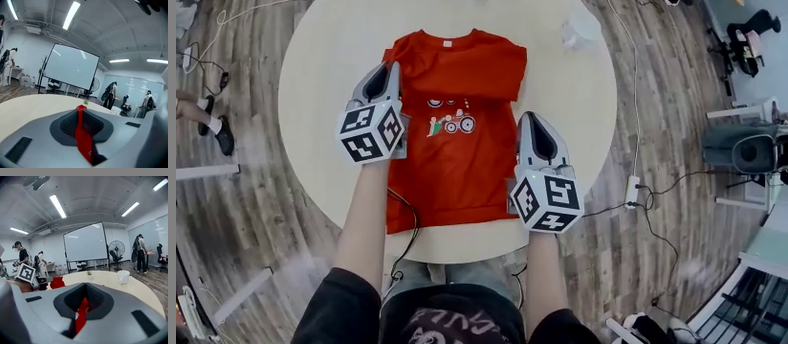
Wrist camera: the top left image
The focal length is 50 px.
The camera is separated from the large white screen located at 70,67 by 105 centimetres.
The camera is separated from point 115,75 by 358 centimetres.
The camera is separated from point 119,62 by 349 centimetres.
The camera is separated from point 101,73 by 437 centimetres.
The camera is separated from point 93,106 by 56 centimetres.
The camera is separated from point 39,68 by 192 centimetres.
